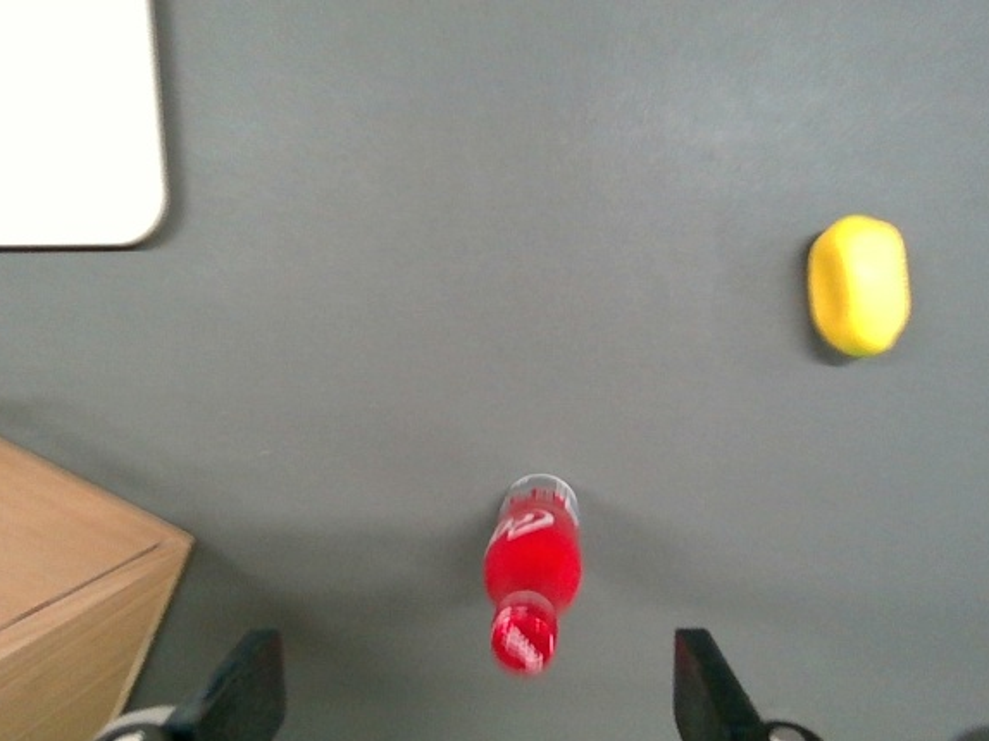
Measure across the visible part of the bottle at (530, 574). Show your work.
Real span ≈ 4.8 cm
Endpoints: (485, 574), (581, 574)
Span in pixels = 581 − 485 = 96 px
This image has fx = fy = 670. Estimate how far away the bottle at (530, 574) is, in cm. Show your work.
Distance from the camera = focal length × real span / span in pixels = 670 × 4.8 / 96 = 33.5 cm
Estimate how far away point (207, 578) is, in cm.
48.1
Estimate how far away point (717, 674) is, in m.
0.113
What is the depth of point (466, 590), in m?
0.470
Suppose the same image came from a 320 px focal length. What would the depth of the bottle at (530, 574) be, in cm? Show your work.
Distance from the camera = focal length × real span / span in pixels = 320 × 4.8 / 96 = 16.0 cm
